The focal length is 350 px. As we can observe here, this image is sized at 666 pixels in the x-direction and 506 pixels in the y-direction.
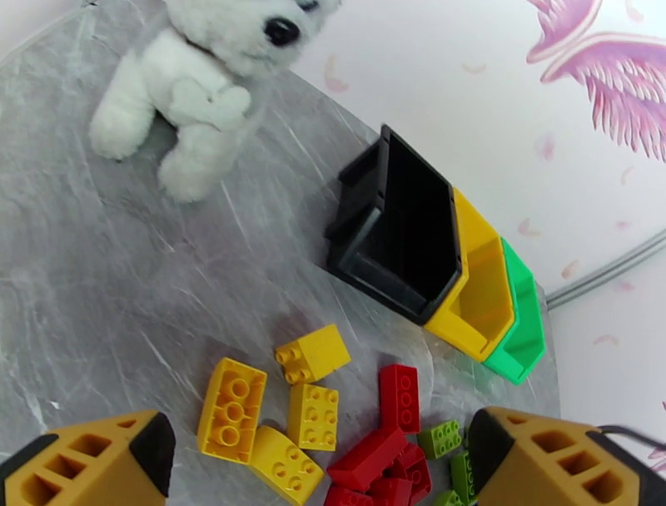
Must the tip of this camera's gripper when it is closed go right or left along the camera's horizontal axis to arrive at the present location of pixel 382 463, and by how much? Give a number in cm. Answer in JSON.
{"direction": "right", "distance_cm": 4.3}

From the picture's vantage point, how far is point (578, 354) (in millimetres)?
670

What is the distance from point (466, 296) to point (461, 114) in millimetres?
273

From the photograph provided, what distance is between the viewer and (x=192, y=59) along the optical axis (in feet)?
0.582

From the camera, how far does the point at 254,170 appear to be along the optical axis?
0.323 m

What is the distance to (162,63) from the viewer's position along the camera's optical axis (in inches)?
7.05

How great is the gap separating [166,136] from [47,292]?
0.565 feet

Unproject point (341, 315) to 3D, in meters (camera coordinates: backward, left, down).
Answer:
(-0.314, -0.017, 0.049)

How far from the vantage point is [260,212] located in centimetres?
30.5

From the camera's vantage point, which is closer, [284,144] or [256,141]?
[256,141]

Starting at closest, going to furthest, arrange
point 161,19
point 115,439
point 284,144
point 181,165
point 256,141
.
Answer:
point 115,439 < point 161,19 < point 181,165 < point 256,141 < point 284,144

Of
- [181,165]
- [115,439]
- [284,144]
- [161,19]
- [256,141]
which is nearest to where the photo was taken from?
[115,439]

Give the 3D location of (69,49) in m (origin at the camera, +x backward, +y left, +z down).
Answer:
(-0.230, 0.265, -0.221)

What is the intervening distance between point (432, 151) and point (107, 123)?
47.6cm

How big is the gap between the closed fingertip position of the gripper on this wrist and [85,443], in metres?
0.070

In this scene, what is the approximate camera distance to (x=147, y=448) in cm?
7.4

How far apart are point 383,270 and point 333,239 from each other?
60 millimetres

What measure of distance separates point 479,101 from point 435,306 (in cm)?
33.0

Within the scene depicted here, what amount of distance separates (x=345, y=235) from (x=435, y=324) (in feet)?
0.419

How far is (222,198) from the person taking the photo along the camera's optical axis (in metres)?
0.286

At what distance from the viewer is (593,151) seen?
1.479ft

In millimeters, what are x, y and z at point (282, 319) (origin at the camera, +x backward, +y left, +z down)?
(-273, 32, 46)

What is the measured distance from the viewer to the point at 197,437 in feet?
0.628

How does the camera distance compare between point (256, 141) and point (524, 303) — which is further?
point (524, 303)

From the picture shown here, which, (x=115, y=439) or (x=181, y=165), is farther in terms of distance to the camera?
(x=181, y=165)

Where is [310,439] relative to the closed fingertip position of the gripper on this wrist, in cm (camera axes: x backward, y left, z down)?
(-13.0, 1.1, 7.5)

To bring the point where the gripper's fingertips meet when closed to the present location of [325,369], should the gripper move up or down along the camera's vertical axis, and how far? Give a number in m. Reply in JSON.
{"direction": "down", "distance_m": 0.028}
